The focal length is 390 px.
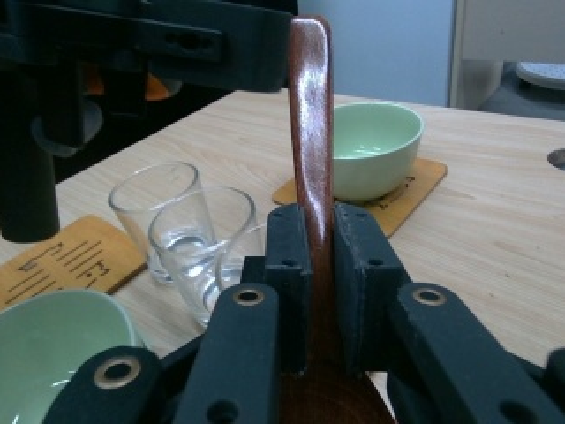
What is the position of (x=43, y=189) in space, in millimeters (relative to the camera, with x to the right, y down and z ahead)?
(-106, -10, 169)

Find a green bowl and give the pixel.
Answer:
(375,145)

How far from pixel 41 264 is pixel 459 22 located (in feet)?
4.992

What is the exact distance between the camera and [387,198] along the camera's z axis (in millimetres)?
373

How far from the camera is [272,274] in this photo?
0.241 ft

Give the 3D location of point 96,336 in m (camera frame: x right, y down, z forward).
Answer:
(-0.109, 0.073, 0.225)

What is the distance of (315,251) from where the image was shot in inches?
3.65

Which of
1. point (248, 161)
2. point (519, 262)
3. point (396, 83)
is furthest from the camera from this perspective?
point (396, 83)

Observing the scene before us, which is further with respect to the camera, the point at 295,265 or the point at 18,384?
the point at 18,384

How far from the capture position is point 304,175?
0.310 ft

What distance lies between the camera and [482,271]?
28.7cm

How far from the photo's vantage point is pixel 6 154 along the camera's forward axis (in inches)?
6.13

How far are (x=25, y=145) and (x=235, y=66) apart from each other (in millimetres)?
104

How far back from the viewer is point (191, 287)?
254 millimetres

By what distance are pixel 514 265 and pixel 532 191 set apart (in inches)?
4.05

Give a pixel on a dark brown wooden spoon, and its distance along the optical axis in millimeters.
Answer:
[313,106], 92 millimeters

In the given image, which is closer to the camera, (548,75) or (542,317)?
(542,317)

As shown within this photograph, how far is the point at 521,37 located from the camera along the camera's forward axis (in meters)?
1.283

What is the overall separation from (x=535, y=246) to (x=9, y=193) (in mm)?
343
